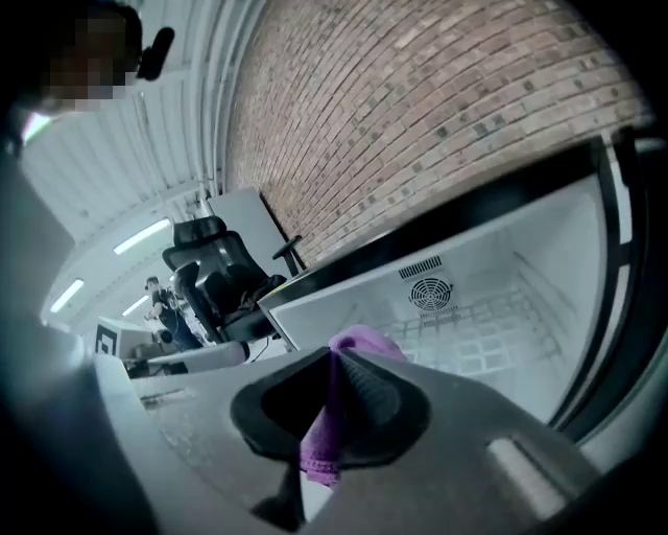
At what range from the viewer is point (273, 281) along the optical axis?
2.926 feet

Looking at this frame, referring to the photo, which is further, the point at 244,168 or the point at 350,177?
the point at 244,168

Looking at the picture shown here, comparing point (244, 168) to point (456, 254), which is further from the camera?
point (244, 168)

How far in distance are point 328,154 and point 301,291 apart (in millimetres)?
893

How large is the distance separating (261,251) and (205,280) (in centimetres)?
71.2

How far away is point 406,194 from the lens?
2.048ft

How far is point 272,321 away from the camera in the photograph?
0.808 ft

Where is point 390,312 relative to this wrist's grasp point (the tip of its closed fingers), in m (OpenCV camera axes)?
(0.149, 0.059, 0.280)

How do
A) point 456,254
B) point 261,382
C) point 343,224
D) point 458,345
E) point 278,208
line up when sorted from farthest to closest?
point 278,208 > point 343,224 > point 458,345 > point 456,254 > point 261,382

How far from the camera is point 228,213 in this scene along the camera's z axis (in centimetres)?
123.0

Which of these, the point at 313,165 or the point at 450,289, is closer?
the point at 450,289

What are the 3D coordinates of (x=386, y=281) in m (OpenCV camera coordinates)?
(0.119, 0.028, 0.357)

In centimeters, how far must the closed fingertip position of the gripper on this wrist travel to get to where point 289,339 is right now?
17.3

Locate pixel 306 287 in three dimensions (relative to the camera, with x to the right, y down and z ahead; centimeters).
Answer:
(-3.2, 2.0, 16.7)

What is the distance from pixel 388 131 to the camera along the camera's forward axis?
1.686 ft

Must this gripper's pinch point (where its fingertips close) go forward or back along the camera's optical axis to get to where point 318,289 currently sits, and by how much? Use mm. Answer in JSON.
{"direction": "forward", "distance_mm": 52}

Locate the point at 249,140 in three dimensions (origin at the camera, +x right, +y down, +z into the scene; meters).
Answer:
(-0.838, -1.260, 1.170)

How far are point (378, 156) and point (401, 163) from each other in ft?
0.38

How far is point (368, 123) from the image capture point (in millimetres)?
544

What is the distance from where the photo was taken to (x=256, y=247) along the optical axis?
133.6 centimetres

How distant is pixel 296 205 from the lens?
3.921ft

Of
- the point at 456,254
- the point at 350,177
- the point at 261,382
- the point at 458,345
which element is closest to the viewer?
the point at 261,382

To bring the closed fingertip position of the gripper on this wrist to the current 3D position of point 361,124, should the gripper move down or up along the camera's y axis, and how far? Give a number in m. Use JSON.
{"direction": "up", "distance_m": 0.713}

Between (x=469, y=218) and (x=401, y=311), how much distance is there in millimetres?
336

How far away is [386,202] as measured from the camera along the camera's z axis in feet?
2.32

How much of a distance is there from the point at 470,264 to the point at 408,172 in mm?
512

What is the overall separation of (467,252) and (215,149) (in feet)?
8.80
